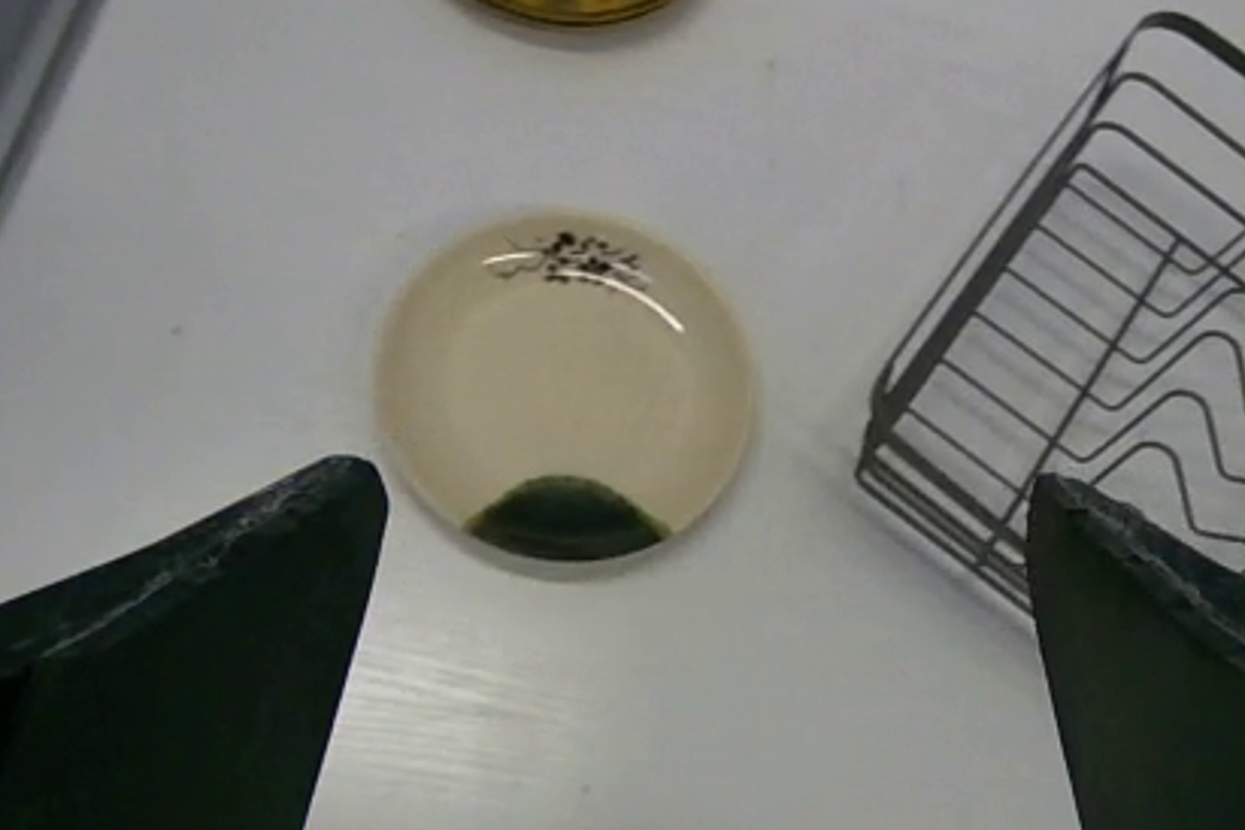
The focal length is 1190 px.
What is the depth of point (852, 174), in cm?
56.8
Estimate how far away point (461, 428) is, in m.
0.476
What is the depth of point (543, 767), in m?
0.438
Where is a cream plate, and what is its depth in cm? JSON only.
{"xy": [567, 365], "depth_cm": 49.7}
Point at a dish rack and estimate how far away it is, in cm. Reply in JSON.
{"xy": [1185, 325], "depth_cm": 57.5}
